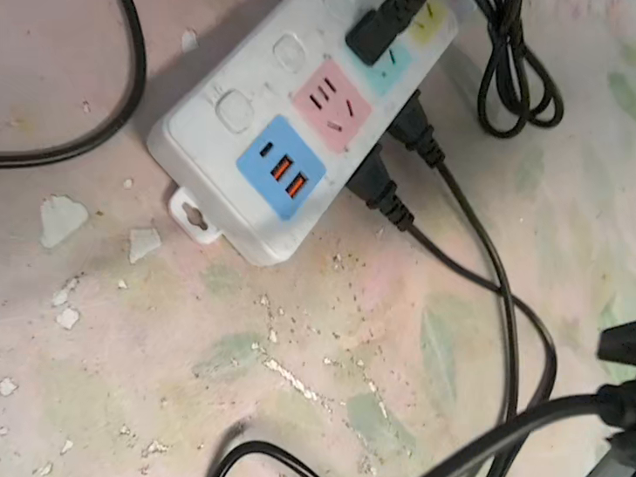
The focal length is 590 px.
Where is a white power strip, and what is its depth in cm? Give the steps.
Location: (262, 143)
Opposite edges: (253, 30), (382, 132)
Apparent span = sqrt((382 - 253)^2 + (132 - 30)^2) = 164 px
Actual span ≈ 7.8 cm
Distance = focal length * actual span / apparent span = 590 * 7.8 / 164 = 28.1 cm
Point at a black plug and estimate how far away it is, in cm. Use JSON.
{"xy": [372, 183], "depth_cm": 29.5}
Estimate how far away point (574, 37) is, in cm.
43.9
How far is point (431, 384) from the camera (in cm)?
31.4
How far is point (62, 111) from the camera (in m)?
0.247
